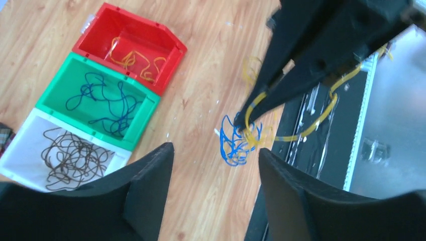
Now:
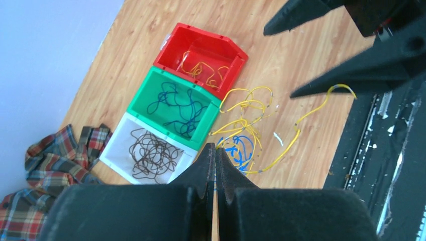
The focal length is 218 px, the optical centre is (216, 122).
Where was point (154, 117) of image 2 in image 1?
[76, 114]
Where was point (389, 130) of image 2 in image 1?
[316, 124]
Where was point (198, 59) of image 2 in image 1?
[130, 47]
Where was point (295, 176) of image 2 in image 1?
[236, 172]
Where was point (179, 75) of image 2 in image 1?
[107, 64]
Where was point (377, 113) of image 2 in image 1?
[306, 108]
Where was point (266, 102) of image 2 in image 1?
[206, 98]
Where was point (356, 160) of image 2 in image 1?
[290, 152]
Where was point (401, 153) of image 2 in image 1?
[325, 145]
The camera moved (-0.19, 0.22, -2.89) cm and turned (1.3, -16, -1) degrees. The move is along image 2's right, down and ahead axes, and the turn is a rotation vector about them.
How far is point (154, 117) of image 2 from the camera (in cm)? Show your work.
Same point in image 1: (76, 114)
Lens distortion: small
Corrected for the turn = (76, 114) rotated by (-1.3, 16, 1) degrees = (151, 118)
Parallax in x = 151 - 154 = -3 px, too small to triangulate
Depth by eye ≈ 53.9 cm
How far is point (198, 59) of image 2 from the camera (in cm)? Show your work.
Same point in image 1: (130, 47)
Lens distortion: small
Corrected for the turn = (130, 47) rotated by (-1.3, 16, 1) degrees = (196, 56)
Parallax in y = 56 - 59 = -3 px, too small to triangulate
Depth by eye ≈ 55.4 cm
